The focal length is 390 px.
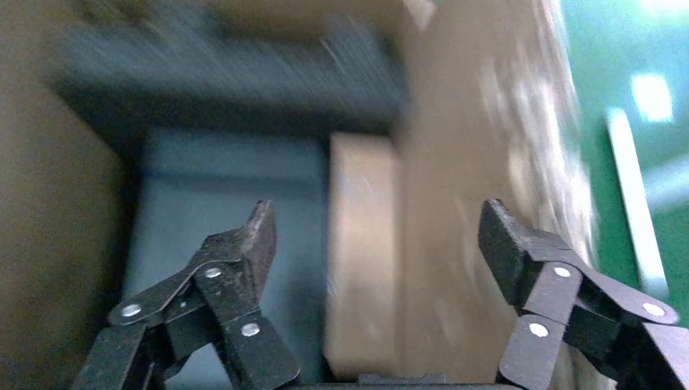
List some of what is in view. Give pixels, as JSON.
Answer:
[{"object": "box", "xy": [361, 250]}]

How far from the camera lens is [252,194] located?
38.5cm

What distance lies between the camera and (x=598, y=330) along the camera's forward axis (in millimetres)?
95

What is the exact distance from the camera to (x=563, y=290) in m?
0.093

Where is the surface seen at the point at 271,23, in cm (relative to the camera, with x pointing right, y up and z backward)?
(-6.1, 14.5, -33.4)

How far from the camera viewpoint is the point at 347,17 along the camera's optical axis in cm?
32.8

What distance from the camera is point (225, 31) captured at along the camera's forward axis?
0.337 metres

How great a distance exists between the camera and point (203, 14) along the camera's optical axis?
32.1 centimetres

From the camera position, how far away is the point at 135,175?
387mm

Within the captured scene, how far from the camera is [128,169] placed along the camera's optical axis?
37.7cm
